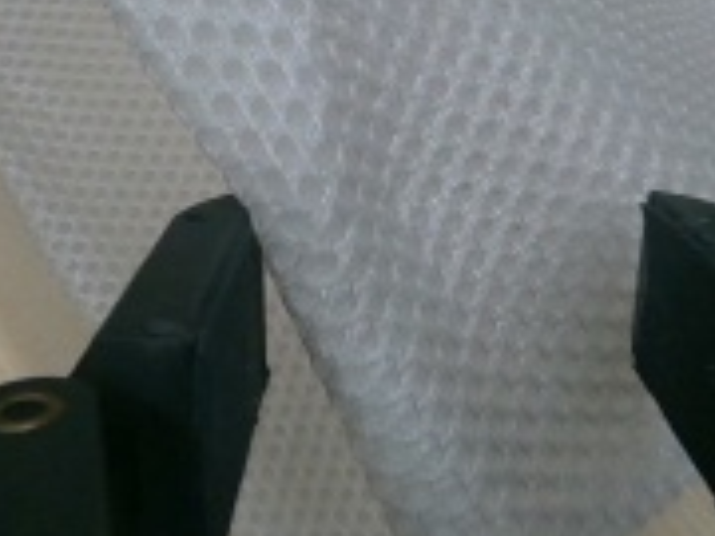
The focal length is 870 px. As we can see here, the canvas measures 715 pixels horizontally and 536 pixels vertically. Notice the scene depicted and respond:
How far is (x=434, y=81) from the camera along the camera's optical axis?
12.2cm

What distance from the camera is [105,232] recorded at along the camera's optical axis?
6.83 inches

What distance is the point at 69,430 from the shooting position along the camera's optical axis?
6.6cm

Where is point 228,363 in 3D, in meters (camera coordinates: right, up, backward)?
(-0.012, -0.009, -0.080)

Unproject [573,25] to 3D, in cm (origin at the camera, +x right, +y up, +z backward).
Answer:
(3.9, 4.3, -15.0)

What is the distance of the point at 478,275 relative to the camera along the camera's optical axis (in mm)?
118

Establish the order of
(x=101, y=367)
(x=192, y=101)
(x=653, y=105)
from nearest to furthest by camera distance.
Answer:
(x=101, y=367) → (x=192, y=101) → (x=653, y=105)

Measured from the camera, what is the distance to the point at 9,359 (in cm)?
17.5

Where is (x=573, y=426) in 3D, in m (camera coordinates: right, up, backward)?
(0.030, -0.022, -0.121)

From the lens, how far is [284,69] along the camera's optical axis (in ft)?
0.333

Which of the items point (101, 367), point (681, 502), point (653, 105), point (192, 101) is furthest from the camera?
point (681, 502)

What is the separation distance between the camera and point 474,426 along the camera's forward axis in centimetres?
11.1

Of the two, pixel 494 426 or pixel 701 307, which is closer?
pixel 701 307

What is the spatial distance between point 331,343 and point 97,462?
0.043 m

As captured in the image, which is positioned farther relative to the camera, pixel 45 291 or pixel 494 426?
pixel 45 291

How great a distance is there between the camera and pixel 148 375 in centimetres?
7.0

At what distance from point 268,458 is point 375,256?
73mm

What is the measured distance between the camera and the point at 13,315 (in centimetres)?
17.6

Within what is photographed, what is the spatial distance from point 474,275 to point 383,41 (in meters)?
0.034

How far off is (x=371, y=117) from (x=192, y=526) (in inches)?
2.25

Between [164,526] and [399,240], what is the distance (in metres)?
0.050

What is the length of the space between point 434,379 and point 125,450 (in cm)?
4.7
